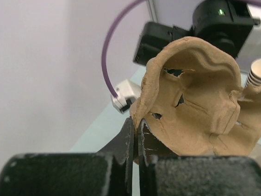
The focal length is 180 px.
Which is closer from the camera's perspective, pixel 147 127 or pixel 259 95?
pixel 147 127

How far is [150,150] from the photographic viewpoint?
0.266 feet

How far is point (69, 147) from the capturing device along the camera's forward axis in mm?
796

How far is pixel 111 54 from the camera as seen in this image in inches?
31.79

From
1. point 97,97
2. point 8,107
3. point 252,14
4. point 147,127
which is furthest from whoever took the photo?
point 97,97

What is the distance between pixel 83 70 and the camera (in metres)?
0.73

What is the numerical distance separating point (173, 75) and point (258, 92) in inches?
3.89

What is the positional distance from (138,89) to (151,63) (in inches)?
8.37

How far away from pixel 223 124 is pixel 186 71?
0.06 meters

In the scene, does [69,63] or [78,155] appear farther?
[69,63]

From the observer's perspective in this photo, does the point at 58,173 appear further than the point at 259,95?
No

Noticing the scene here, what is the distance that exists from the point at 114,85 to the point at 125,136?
31.10 inches

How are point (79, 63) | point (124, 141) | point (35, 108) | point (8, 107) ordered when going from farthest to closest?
point (79, 63) → point (35, 108) → point (8, 107) → point (124, 141)

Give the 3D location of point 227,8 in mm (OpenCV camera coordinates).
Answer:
(128, -118, 232)

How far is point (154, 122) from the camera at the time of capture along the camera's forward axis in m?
0.16

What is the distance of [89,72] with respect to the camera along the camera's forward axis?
74.9 centimetres

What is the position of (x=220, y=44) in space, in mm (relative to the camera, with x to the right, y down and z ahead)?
(113, -67, 221)

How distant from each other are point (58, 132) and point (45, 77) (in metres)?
0.23

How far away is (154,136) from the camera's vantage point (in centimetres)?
10.1

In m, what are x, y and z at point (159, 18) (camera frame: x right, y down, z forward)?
(0.145, -0.403, 0.913)

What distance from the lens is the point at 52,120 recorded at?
27.26 inches

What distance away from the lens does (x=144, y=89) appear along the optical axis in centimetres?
12.4

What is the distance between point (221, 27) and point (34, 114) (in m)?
0.62
